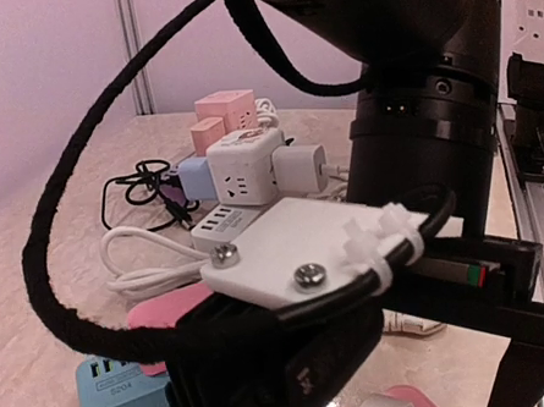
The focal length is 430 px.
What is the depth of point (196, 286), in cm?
28.5
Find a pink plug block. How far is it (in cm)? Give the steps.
Location: (232, 104)
Edges: (197, 115), (256, 108)
Apparent size = sqrt((256 - 197)^2 + (115 - 108)^2) = 59 px
Real size: about 7.6 cm
Depth = focal length * real size / apparent size = 430 * 7.6 / 59 = 55.4 cm
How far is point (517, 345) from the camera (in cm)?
12.0
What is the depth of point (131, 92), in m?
0.853
